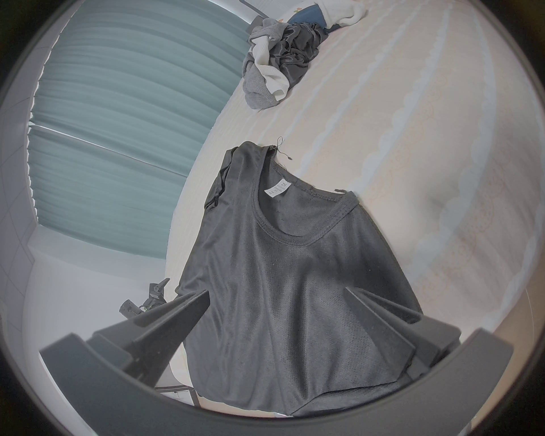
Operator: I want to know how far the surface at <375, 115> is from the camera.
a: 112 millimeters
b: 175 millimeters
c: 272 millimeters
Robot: a
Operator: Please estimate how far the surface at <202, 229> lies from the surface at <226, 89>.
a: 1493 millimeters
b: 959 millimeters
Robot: a
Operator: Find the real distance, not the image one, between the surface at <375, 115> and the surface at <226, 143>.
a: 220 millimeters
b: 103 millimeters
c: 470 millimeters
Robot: c
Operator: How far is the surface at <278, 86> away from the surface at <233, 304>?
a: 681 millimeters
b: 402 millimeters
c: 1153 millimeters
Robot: b
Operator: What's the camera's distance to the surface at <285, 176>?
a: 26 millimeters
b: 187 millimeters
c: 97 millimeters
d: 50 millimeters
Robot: b
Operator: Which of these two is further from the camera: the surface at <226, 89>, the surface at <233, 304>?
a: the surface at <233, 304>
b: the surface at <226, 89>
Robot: b
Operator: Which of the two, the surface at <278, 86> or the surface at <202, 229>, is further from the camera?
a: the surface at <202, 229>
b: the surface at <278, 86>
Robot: a
